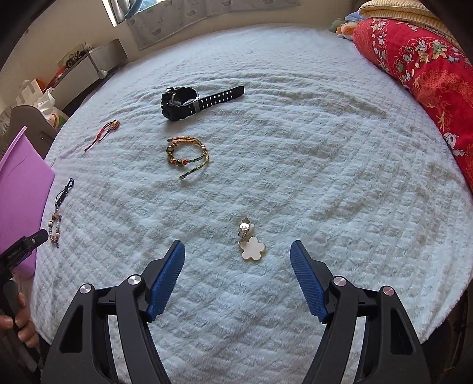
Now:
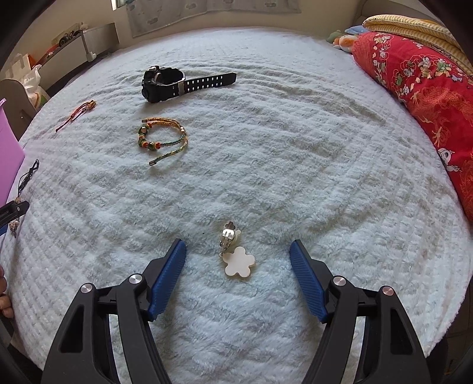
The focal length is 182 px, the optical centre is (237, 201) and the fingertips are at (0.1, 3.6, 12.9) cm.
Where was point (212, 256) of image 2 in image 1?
[233, 245]
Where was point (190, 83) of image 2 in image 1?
[204, 101]
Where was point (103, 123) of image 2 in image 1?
[131, 143]
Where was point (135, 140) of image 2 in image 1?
[165, 158]
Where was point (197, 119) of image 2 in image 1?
[214, 135]
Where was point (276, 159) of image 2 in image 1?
[281, 165]
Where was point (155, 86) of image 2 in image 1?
[174, 108]
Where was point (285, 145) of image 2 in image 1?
[288, 152]
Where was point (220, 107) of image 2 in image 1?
[233, 121]
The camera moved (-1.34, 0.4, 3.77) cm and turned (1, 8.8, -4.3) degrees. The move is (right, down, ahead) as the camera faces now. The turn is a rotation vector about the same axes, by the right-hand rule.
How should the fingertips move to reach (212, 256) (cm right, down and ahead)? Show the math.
In image 1: (233, 245)
Lens distortion: too large to triangulate
Depth ≈ 10.8 cm
Right of the camera ≈ -1.6 cm
Down from the camera ≈ 3.4 cm
From the fingertips = (right, down, depth) - fingertips = (-1.6, 3.4, 10.8) - (0.1, 3.6, 12.9) = (-1.7, -0.2, -2.1) cm
Between the fingers? yes
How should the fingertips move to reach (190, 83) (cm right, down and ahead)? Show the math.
In image 1: (204, 101)
Lens distortion: too large to triangulate
Depth ≈ 20.2 cm
Right of the camera ≈ -6.4 cm
Down from the camera ≈ -15.9 cm
From the fingertips = (right, down, depth) - fingertips = (-6.4, -15.9, 20.2) - (0.1, 3.6, 12.9) = (-6.5, -19.5, 7.3) cm
Between the fingers? no
